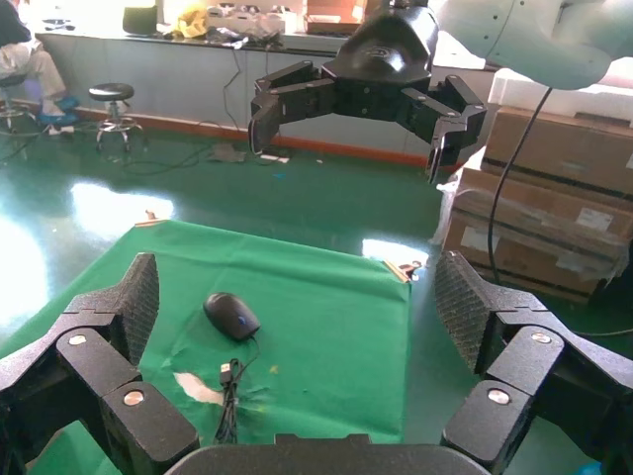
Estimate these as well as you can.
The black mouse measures 0.058 m across.
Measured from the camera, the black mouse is 0.662 m away.
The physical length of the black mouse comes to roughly 0.096 m.
